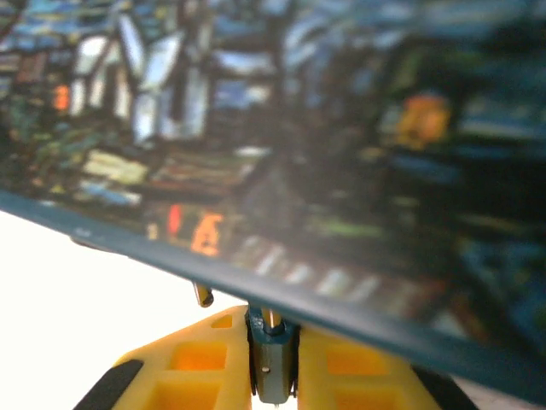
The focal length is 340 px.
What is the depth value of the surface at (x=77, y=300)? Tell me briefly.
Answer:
160 millimeters or so.
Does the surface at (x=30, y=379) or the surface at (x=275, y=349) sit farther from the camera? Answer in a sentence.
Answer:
The surface at (x=30, y=379) is further.
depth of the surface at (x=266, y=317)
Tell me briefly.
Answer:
About 67 millimeters from the camera.
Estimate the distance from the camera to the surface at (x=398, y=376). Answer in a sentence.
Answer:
It's roughly 60 millimeters from the lens.
